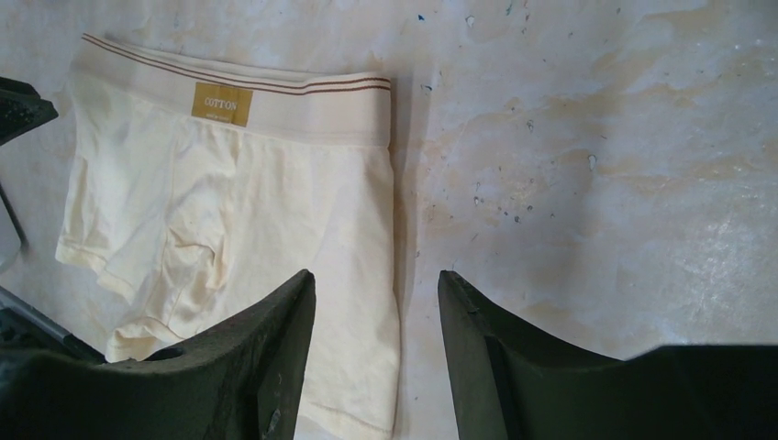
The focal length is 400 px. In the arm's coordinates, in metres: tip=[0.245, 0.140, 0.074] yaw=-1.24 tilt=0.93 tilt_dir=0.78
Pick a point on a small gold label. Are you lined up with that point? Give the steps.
Small gold label: pixel (222, 101)
Going straight down, the gripper lands at: (441, 256)
Error right in the picture ≈ -0.157 m
Error up in the picture ≈ 0.094 m
Picture right, in the arm's axes = (cos(yaw), sin(yaw)) = (cos(-1.24), sin(-1.24)) = (0.325, -0.946)
Picture up, in the arm's axes = (-sin(yaw), cos(yaw)) = (0.946, 0.325)
Move = error right * picture right + error up * picture up = -0.157 * (0.325, -0.946) + 0.094 * (0.946, 0.325) = (0.038, 0.179) m
Goal = tip + move = (0.245, 0.140) + (0.038, 0.179) = (0.283, 0.319) m
Length of the move = sqrt(0.038^2 + 0.179^2) = 0.183 m
Lined up (within 0.02 m)? 0.183 >= 0.02, so no
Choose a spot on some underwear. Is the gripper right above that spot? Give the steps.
Underwear: pixel (230, 190)
Going straight down, the gripper lands at: (441, 256)
Error right in the picture ≈ -0.151 m
Error up in the picture ≈ 0.034 m
Picture right, in the arm's axes = (cos(yaw), sin(yaw)) = (cos(-1.24), sin(-1.24)) = (0.325, -0.946)
Picture up, in the arm's axes = (-sin(yaw), cos(yaw)) = (0.946, 0.325)
Move = error right * picture right + error up * picture up = -0.151 * (0.325, -0.946) + 0.034 * (0.946, 0.325) = (-0.017, 0.154) m
Goal = tip + move = (0.245, 0.140) + (-0.017, 0.154) = (0.228, 0.294) m
Length of the move = sqrt((-0.017)^2 + 0.154^2) = 0.155 m
Lined up (within 0.02 m)? 0.155 >= 0.02, so no
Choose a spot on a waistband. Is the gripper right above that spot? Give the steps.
Waistband: pixel (316, 109)
Going straight down, the gripper lands at: (441, 256)
Error right in the picture ≈ -0.075 m
Error up in the picture ≈ 0.080 m
Picture right, in the arm's axes = (cos(yaw), sin(yaw)) = (cos(-1.24), sin(-1.24)) = (0.325, -0.946)
Picture up, in the arm's axes = (-sin(yaw), cos(yaw)) = (0.946, 0.325)
Move = error right * picture right + error up * picture up = -0.075 * (0.325, -0.946) + 0.080 * (0.946, 0.325) = (0.051, 0.097) m
Goal = tip + move = (0.245, 0.140) + (0.051, 0.097) = (0.296, 0.237) m
Length of the move = sqrt(0.051^2 + 0.097^2) = 0.110 m
Lined up (within 0.02 m)? 0.110 >= 0.02, so no
